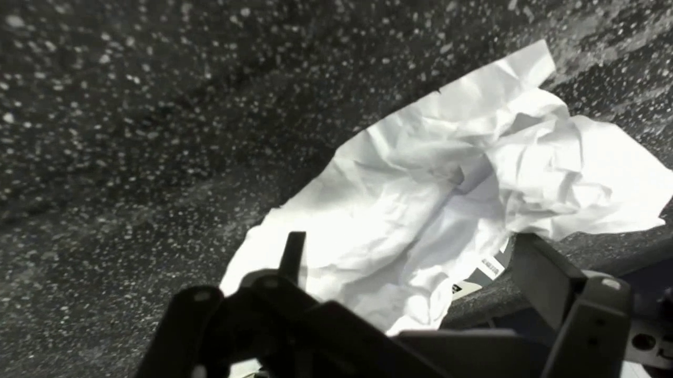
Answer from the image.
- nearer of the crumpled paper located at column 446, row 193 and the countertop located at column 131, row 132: countertop
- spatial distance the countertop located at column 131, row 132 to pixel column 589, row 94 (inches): 7.7
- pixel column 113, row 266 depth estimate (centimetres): 19.2
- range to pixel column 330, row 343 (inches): 3.3
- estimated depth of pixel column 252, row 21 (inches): 4.5
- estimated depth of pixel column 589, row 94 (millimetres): 180
